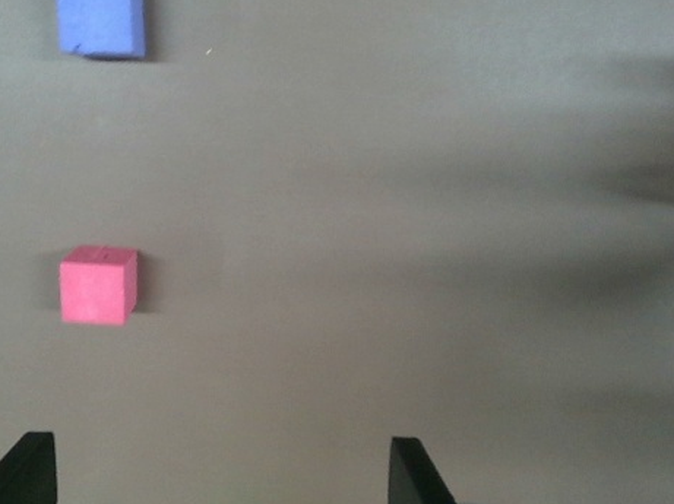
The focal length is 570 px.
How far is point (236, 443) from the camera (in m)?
0.643
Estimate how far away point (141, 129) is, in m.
0.549
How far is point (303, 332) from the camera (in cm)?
60.7
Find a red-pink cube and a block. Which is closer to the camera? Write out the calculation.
Red-pink cube: pixel (97, 273), depth ~ 52.8 cm
Block: pixel (100, 8), depth ~ 46.4 cm
Compare the depths: 46.4 < 52.8
Closer: block
